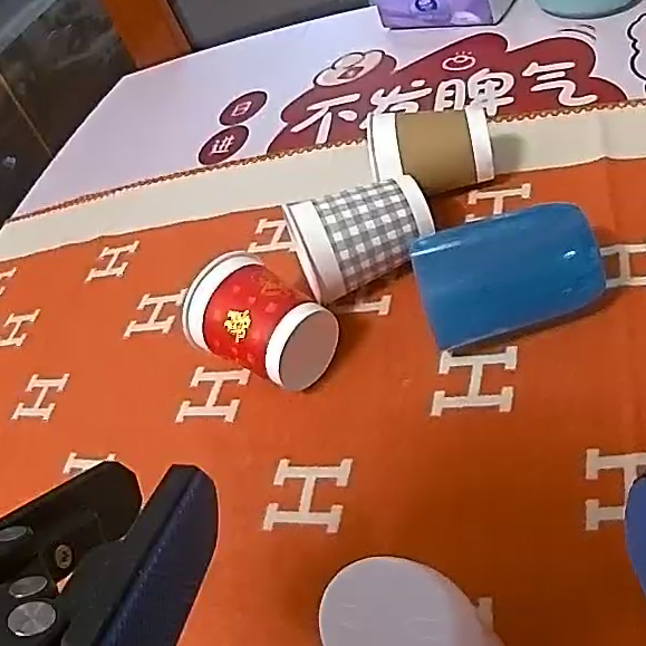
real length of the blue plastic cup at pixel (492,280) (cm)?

around 10 cm

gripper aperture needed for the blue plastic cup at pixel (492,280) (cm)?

around 7 cm

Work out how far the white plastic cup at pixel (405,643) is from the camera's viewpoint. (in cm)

around 22 cm

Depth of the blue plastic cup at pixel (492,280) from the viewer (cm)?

around 37 cm

